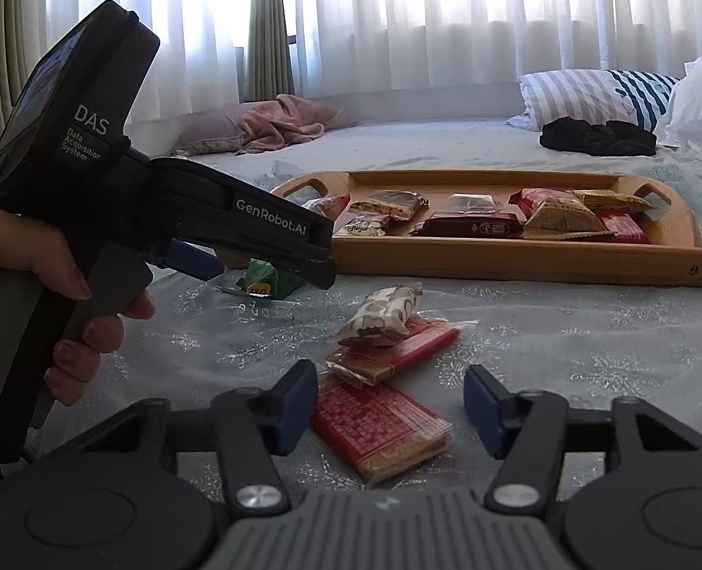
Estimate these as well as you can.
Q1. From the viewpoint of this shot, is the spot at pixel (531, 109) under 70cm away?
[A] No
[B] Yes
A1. A

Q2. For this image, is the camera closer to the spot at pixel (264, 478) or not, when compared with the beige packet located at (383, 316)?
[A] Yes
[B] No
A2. A

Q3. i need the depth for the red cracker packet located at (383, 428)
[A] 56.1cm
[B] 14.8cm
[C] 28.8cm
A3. B

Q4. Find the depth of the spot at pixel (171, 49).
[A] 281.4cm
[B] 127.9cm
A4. B

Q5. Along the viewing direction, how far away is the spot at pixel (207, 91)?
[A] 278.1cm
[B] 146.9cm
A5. B

